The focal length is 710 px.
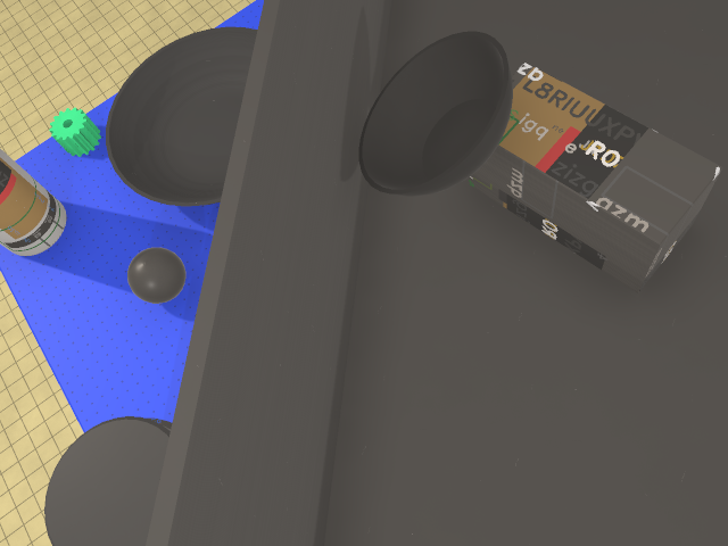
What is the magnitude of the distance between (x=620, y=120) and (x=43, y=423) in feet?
3.547

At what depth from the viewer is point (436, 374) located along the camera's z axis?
45.4 cm

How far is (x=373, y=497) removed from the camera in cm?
42.9

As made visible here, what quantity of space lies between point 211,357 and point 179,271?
25.4 centimetres

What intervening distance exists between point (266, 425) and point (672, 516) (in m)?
0.242

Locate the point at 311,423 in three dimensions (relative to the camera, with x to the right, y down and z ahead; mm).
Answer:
(-29, 82, 385)

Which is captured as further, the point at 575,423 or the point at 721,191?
the point at 721,191

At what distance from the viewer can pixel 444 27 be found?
569 millimetres

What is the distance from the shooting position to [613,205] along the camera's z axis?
40.3 cm

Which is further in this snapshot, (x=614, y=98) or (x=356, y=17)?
(x=614, y=98)

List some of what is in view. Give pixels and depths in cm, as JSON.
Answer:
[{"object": "box", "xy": [594, 178], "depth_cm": 41.2}, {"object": "bowl", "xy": [438, 116], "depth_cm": 45.7}, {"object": "gear", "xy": [75, 132], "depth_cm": 56.3}, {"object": "ball", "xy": [156, 275], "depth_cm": 48.1}]

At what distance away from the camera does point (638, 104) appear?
1.673ft

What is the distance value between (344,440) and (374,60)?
0.277 meters

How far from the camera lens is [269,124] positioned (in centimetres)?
30.3

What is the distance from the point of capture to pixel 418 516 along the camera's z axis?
1.379 ft

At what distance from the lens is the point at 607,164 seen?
16.32 inches

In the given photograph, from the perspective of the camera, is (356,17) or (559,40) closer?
(356,17)

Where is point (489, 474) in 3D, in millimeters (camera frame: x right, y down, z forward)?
(75, 121, 423)
